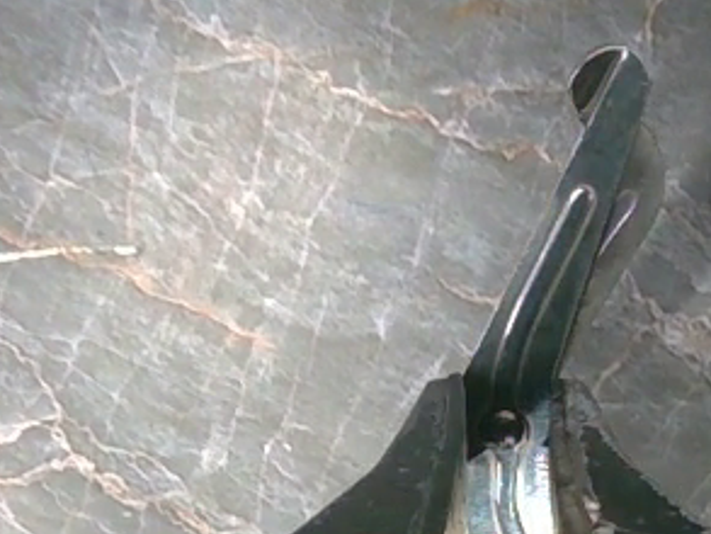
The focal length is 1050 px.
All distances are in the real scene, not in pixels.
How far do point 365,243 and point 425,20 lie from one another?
40 millimetres

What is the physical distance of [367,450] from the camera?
0.636ft

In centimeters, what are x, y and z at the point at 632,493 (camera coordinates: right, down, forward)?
(2.6, 2.2, 9.7)

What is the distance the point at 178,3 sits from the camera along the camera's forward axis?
19.3 centimetres

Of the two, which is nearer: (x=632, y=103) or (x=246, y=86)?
(x=632, y=103)

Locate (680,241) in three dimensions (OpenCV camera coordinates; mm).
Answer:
(56, -4, 174)

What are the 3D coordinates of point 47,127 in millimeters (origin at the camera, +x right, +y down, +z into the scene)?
(-55, -25, 203)

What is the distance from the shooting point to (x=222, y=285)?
19.8 centimetres

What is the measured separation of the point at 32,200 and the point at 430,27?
0.081 m

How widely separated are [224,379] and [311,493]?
1.05 inches

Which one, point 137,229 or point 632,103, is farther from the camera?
point 137,229

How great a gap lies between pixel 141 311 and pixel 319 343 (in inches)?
1.35

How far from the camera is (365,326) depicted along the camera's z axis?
19.1 centimetres

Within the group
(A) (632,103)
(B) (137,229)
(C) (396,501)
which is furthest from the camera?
(B) (137,229)

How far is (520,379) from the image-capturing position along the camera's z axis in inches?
5.71

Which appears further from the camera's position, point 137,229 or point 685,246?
point 137,229

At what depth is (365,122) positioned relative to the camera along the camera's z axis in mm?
186

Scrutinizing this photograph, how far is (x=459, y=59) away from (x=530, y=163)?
22 mm

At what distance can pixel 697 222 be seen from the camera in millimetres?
172

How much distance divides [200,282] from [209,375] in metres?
0.017

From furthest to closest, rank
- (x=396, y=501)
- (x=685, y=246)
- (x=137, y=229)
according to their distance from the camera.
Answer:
(x=137, y=229), (x=685, y=246), (x=396, y=501)

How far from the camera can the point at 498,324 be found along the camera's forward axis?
5.79 inches

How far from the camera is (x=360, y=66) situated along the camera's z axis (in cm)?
18.6
